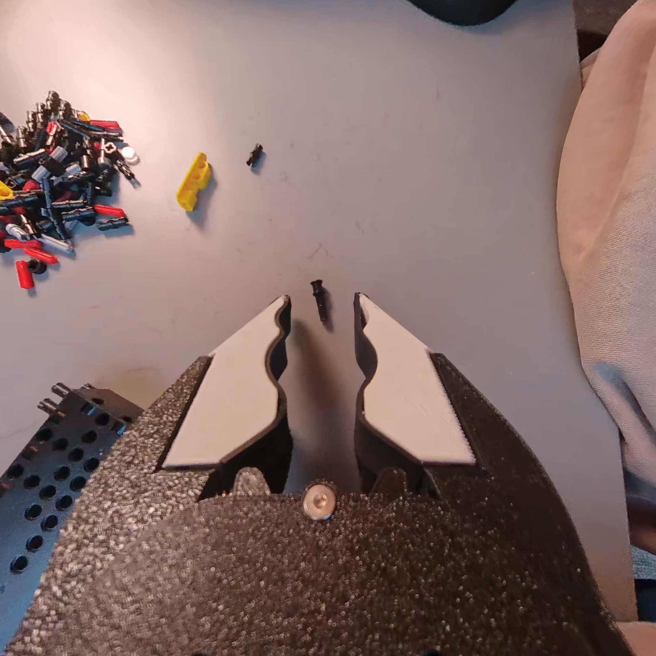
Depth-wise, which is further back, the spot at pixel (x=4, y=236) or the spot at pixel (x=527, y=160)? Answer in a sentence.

Out of the spot at pixel (x=4, y=236) and the spot at pixel (x=527, y=160), the one further from the camera is the spot at pixel (x=527, y=160).

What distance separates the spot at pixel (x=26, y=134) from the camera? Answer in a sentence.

Measured from the camera, the spot at pixel (x=26, y=134) is 0.160 m away.

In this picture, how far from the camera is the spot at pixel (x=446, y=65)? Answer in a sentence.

From where the picture was taken, the spot at pixel (x=446, y=65) is about 0.210 m away.

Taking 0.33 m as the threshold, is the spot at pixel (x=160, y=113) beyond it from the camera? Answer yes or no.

no

